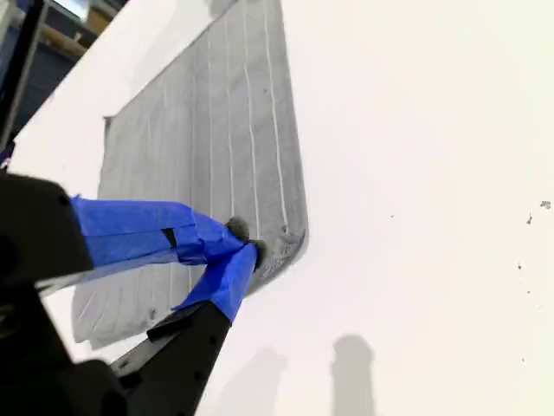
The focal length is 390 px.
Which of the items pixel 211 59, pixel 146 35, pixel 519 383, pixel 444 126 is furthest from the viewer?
pixel 146 35

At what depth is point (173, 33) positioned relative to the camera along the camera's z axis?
16.86 inches

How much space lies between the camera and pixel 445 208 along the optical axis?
0.185m

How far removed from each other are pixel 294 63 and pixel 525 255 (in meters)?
0.196

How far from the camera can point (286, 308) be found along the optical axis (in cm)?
22.4

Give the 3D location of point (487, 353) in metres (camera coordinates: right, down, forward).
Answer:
(0.084, 0.058, 0.158)

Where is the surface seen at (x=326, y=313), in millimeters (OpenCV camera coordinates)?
(25, 56, 208)

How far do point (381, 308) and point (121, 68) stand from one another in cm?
46.9

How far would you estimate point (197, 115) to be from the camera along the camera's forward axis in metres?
0.343

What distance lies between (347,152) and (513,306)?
11.6 cm

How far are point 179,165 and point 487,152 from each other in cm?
24.2

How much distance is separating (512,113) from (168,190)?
0.857ft

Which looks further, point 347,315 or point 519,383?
point 347,315

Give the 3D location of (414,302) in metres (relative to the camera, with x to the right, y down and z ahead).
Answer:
(0.062, 0.044, 0.182)

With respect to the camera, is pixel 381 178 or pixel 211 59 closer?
pixel 381 178

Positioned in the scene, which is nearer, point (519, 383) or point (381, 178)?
point (519, 383)

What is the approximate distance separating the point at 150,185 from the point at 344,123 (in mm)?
207

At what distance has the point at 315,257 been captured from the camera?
22.3 cm

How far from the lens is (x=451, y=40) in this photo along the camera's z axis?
0.208 meters

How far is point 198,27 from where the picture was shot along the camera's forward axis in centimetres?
39.2

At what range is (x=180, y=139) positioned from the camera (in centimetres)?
35.1

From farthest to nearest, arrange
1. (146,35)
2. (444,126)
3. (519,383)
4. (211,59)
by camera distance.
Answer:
1. (146,35)
2. (211,59)
3. (444,126)
4. (519,383)

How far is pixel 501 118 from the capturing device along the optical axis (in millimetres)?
180
